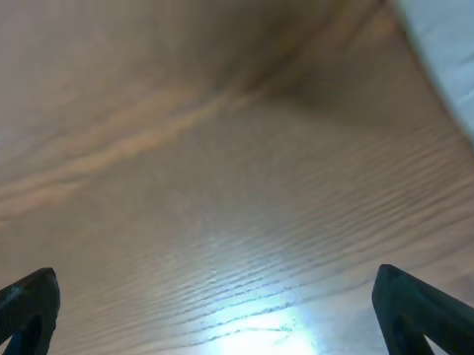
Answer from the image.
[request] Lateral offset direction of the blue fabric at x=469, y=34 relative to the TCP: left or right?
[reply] Right!
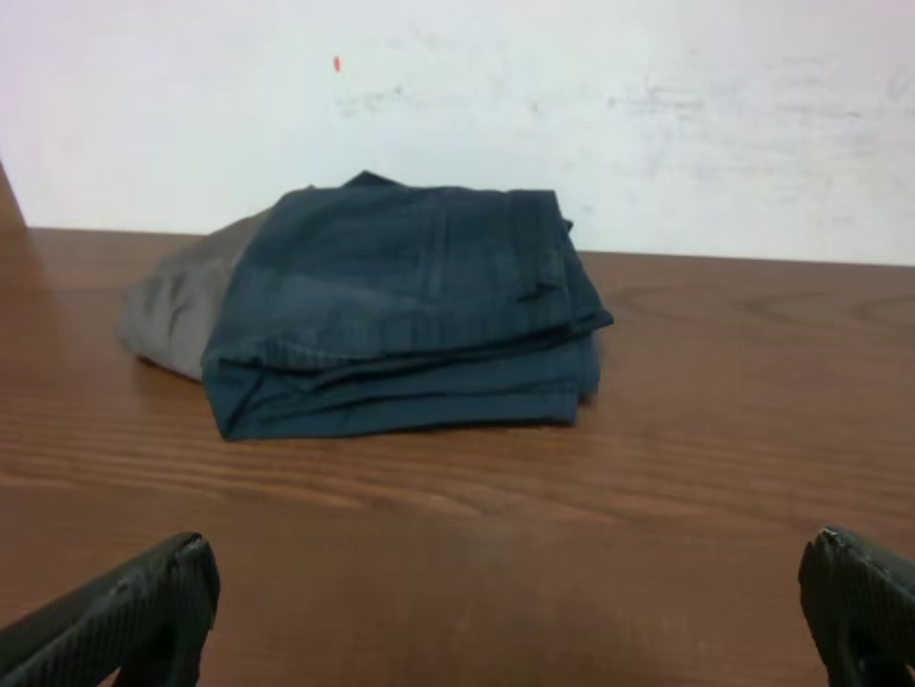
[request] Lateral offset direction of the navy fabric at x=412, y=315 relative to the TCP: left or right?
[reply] Left!
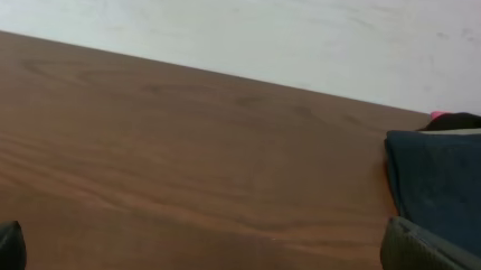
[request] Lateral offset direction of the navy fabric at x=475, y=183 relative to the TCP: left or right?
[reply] Right!
